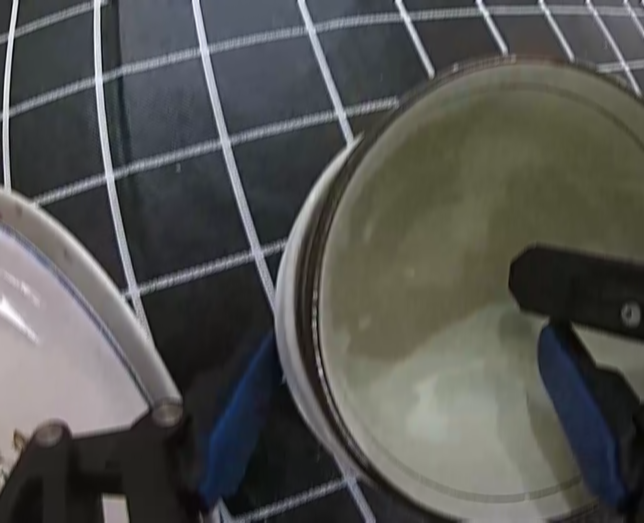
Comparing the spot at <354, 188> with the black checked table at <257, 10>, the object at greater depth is the black checked table at <257, 10>.
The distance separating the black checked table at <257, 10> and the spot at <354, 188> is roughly 0.155 metres.
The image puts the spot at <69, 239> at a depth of 0.112 metres.
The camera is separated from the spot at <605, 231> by 0.104 metres.
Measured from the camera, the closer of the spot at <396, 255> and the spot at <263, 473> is the spot at <396, 255>.
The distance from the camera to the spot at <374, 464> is 0.076 metres.
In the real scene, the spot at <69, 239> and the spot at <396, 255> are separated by 0.091 metres, point to point.
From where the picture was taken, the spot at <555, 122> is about 0.091 metres away.
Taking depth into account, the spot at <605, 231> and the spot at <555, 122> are 0.036 metres apart.
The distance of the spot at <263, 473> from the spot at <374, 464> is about 0.094 metres.
